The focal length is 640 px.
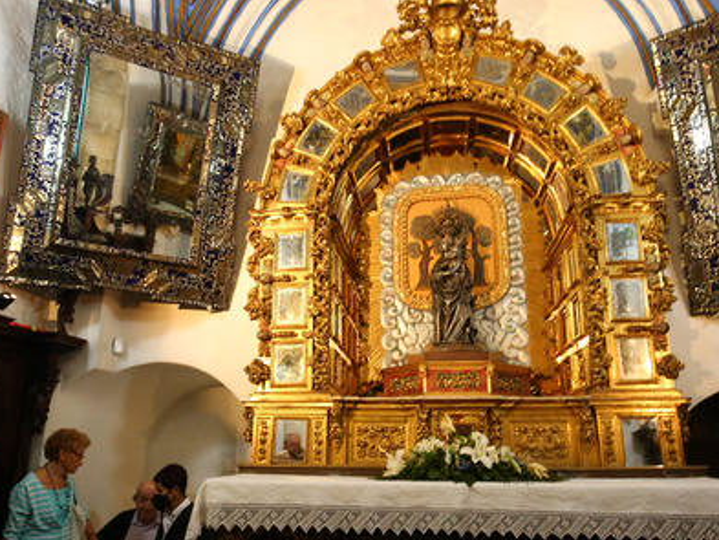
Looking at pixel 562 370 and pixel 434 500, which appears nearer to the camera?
pixel 434 500

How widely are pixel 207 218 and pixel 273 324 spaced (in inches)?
64.0

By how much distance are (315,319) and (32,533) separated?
2.94 metres

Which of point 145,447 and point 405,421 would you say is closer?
point 405,421

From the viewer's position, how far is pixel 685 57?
6.89m

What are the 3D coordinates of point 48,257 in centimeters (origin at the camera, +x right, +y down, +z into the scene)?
(-306, -12, 637)

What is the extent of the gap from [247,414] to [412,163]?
3904 millimetres

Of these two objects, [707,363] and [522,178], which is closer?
[707,363]

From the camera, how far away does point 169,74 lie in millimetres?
7276

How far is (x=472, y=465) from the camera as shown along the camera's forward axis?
4.47 m

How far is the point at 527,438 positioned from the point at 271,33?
594 centimetres

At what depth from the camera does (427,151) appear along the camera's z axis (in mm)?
8062

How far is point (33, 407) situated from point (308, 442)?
2.77m

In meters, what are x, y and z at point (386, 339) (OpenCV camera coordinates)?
(0.34, 0.85, 7.68)

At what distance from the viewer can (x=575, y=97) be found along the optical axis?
6772 mm

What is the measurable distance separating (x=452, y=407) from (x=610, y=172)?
289cm

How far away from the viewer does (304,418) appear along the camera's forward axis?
598 cm

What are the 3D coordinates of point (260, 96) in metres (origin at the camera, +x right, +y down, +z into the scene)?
(-1.26, -2.21, 8.27)

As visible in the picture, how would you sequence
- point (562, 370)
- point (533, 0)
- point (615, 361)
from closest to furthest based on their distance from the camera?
point (615, 361) < point (562, 370) < point (533, 0)

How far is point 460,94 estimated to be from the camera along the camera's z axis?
7028 millimetres

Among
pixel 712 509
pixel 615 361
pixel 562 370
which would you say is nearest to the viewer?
pixel 712 509

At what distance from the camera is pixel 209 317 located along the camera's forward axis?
7.24m

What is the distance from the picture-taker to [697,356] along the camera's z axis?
649 cm
